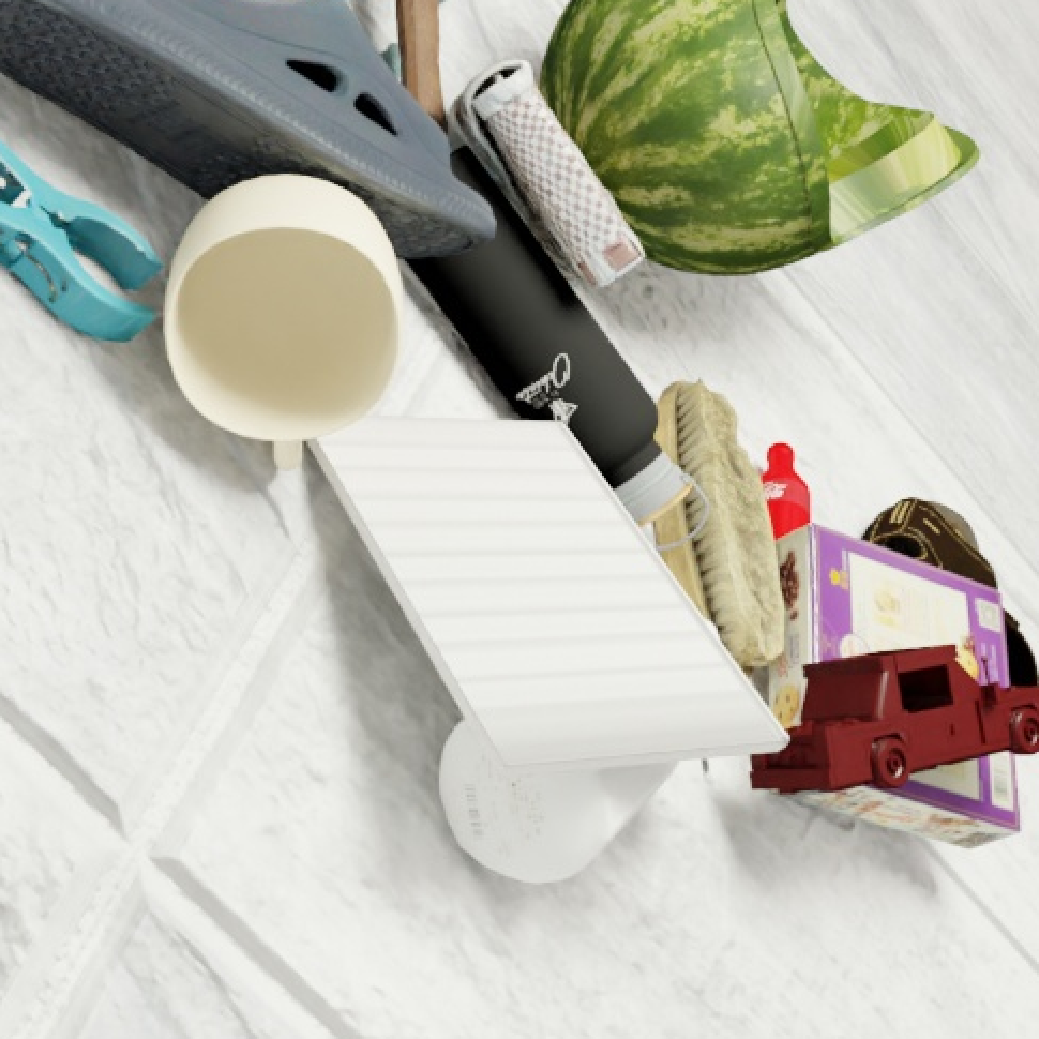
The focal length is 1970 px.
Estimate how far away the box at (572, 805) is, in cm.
84.7
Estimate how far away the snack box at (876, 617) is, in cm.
106.5
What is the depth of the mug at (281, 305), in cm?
82.5
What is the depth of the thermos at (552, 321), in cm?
100.8
